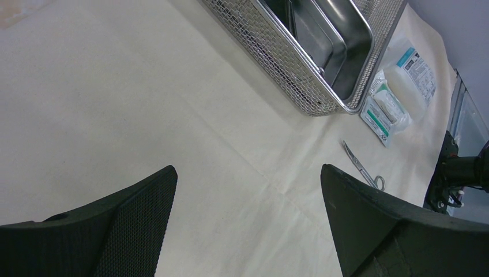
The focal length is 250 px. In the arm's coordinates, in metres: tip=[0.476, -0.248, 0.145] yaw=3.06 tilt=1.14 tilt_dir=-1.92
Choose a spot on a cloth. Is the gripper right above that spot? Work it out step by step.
Cloth: pixel (138, 93)
Where the gripper would land: (189, 177)
Gap right in the picture ≈ -0.054 m
Gap up in the picture ≈ 0.077 m
Picture right, in the arm's axes = (cos(yaw), sin(yaw)) = (cos(3.06), sin(3.06)) = (-0.997, 0.082)
Picture up, in the arm's axes = (-sin(yaw), cos(yaw)) = (-0.082, -0.997)
Move = gap right × picture right + gap up × picture up = -0.054 × (-0.997, 0.082) + 0.077 × (-0.082, -0.997) = (0.048, -0.081) m
New position = tip + move = (0.476, -0.248) + (0.048, -0.081) = (0.524, -0.329) m
Length of the move = √(0.048² + (-0.081)²) = 0.094 m
Lined up (within 0.02 m)? 0.094 ≥ 0.02, so no
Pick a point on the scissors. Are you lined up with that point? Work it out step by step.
Scissors: pixel (358, 167)
Where the gripper would land: (189, 177)
Gap right in the picture ≈ 0.280 m
Gap up in the picture ≈ 0.023 m
Picture right, in the arm's axes = (cos(yaw), sin(yaw)) = (cos(3.06), sin(3.06)) = (-0.997, 0.082)
Picture up, in the arm's axes = (-sin(yaw), cos(yaw)) = (-0.082, -0.997)
Move = gap right × picture right + gap up × picture up = 0.280 × (-0.997, 0.082) + 0.023 × (-0.082, -0.997) = (-0.281, 0.000) m
New position = tip + move = (0.476, -0.248) + (-0.281, 0.000) = (0.195, -0.248) m
Length of the move = √((-0.281)² + 0.000²) = 0.281 m
Lined up (within 0.02 m)? 0.281 ≥ 0.02, so no
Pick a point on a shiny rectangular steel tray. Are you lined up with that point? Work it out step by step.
Shiny rectangular steel tray: pixel (318, 49)
Where the gripper would land: (189, 177)
Gap right in the picture ≈ 0.189 m
Gap up in the picture ≈ 0.196 m
Picture right, in the arm's axes = (cos(yaw), sin(yaw)) = (cos(3.06), sin(3.06)) = (-0.997, 0.082)
Picture up, in the arm's axes = (-sin(yaw), cos(yaw)) = (-0.082, -0.997)
Move = gap right × picture right + gap up × picture up = 0.189 × (-0.997, 0.082) + 0.196 × (-0.082, -0.997) = (-0.205, -0.180) m
New position = tip + move = (0.476, -0.248) + (-0.205, -0.180) = (0.271, -0.428) m
Length of the move = √((-0.205)² + (-0.180)²) = 0.273 m
Lined up (within 0.02 m)? 0.273 ≥ 0.02, so no
